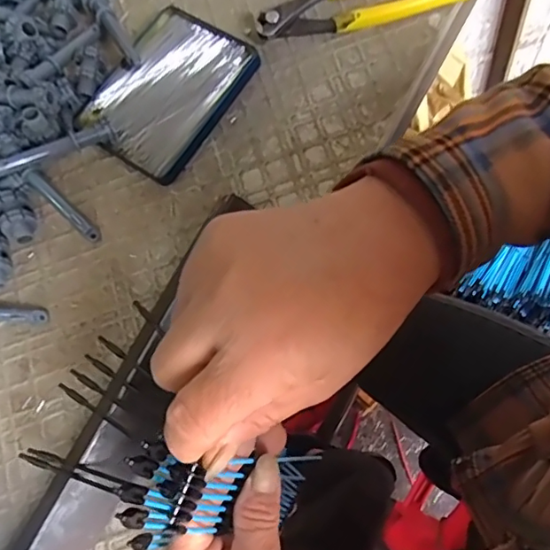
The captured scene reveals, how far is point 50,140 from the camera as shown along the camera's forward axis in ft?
1.41

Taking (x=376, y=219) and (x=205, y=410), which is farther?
(x=376, y=219)

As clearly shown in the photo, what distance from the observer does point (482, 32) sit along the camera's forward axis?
89.4 centimetres

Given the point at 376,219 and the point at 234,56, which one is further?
the point at 234,56

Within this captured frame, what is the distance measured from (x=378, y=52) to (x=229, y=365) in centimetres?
32.8

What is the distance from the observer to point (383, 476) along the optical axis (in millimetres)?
811

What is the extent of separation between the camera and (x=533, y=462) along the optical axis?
38.6 centimetres

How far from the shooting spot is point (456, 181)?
204 mm

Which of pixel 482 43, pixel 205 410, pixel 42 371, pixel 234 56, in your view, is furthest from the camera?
pixel 482 43

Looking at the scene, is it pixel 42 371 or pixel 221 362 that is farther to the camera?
pixel 42 371

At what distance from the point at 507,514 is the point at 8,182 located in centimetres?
45.2

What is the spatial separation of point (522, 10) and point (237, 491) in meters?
0.86

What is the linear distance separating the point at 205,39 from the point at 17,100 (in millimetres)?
147

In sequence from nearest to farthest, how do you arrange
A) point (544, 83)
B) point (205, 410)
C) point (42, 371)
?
point (205, 410) < point (544, 83) < point (42, 371)

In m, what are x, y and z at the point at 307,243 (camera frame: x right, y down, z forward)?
(0.013, -0.011, 0.194)

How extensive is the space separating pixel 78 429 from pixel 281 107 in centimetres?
27.8

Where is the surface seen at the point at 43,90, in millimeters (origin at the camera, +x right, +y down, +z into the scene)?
(-162, -129, 418)

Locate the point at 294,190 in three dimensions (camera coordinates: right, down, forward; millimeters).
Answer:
(17, -60, 396)

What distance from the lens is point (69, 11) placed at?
0.48 meters

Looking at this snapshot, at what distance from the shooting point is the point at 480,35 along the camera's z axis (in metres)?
0.90

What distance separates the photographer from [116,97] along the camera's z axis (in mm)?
444

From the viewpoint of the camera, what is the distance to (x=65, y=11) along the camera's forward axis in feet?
1.56
